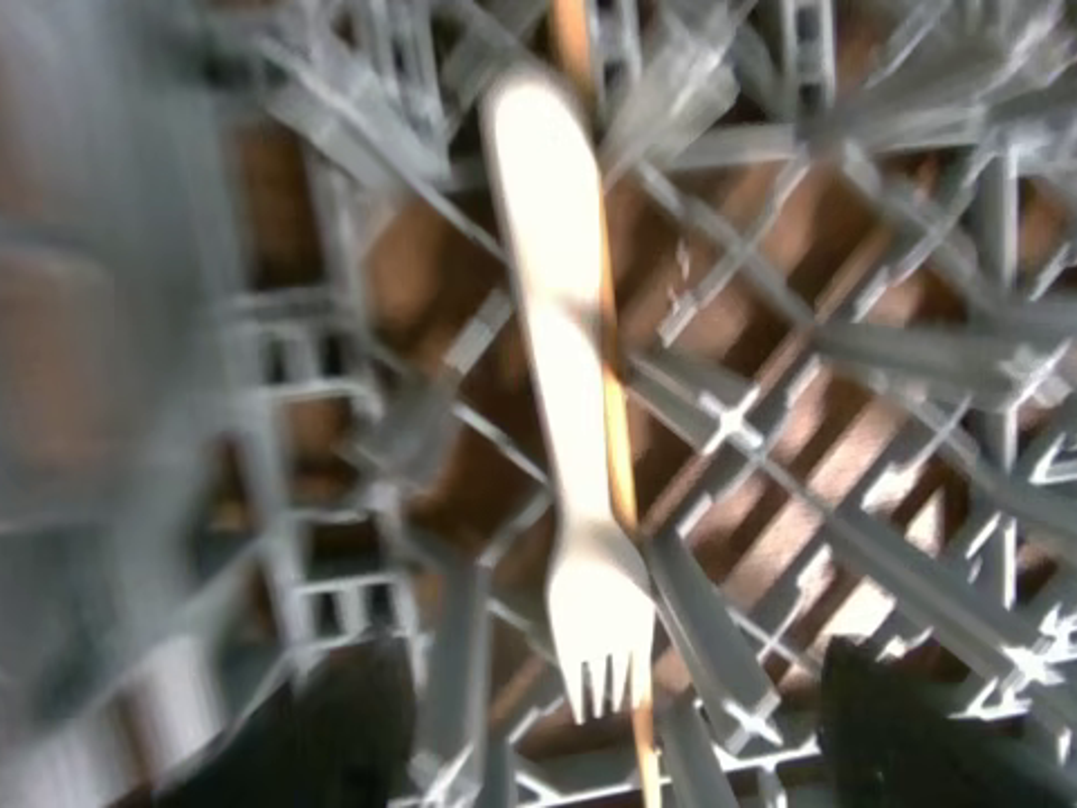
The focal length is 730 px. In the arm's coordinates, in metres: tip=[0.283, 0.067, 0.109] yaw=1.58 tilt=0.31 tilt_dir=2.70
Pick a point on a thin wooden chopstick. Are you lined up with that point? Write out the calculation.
Thin wooden chopstick: pixel (618, 483)
Going straight down, the gripper lands at: (563, 495)
Offset right in the image ~ 0.014 m
Offset up in the image ~ 0.002 m
Image right, in the arm's axes = (cos(yaw), sin(yaw)) = (cos(1.58), sin(1.58)) = (-0.009, 1.000)
Image up, in the arm's axes = (-sin(yaw), cos(yaw)) = (-1.000, -0.009)
Move = offset right * image right + offset up * image up = 0.014 * (-0.009, 1.000) + 0.002 * (-1.000, -0.009) = (-0.002, 0.014) m
New position = tip + move = (0.283, 0.067) + (-0.002, 0.014) = (0.281, 0.081) m
Distance to move = sqrt((-0.002)**2 + 0.014**2) = 0.014 m
Lined up (within 0.02 m)? 0.014 < 0.02, so yes
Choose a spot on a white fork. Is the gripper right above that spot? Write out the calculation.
White fork: pixel (566, 357)
Going straight down, the gripper lands at: (563, 495)
Offset right in the image ~ 0.000 m
Offset up in the image ~ 0.033 m
Image right, in the arm's axes = (cos(yaw), sin(yaw)) = (cos(1.58), sin(1.58)) = (-0.009, 1.000)
Image up, in the arm's axes = (-sin(yaw), cos(yaw)) = (-1.000, -0.009)
Move = offset right * image right + offset up * image up = 0.000 * (-0.009, 1.000) + 0.033 * (-1.000, -0.009) = (-0.033, 0.000) m
New position = tip + move = (0.283, 0.067) + (-0.033, 0.000) = (0.250, 0.067) m
Distance to move = sqrt((-0.033)**2 + 0.000**2) = 0.033 m
Lined up (within 0.02 m)? 0.033 >= 0.02, so no
